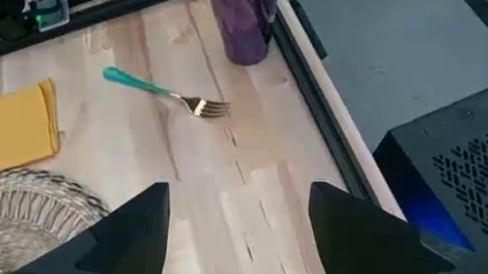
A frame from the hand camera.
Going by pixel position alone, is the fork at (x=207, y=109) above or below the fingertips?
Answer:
Above.
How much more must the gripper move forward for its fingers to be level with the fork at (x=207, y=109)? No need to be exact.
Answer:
375 mm.
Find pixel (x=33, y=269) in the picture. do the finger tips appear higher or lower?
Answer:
Higher.
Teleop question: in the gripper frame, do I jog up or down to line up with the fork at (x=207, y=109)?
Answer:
Down.
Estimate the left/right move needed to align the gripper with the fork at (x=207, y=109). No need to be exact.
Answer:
4 mm to the left.
